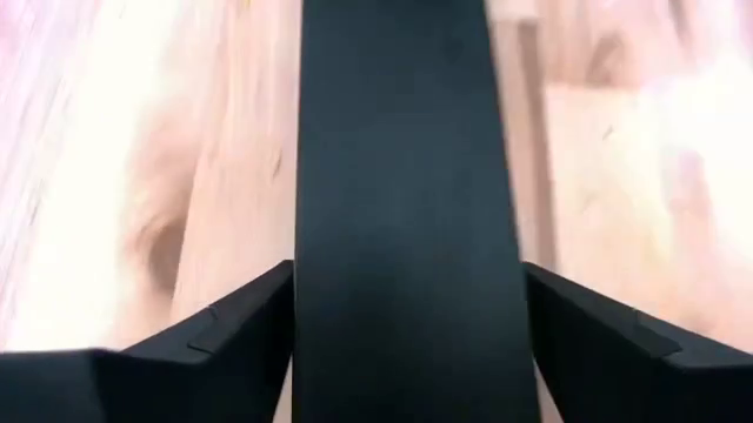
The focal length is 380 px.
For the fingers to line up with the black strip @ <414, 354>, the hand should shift 0.3 cm to the left.
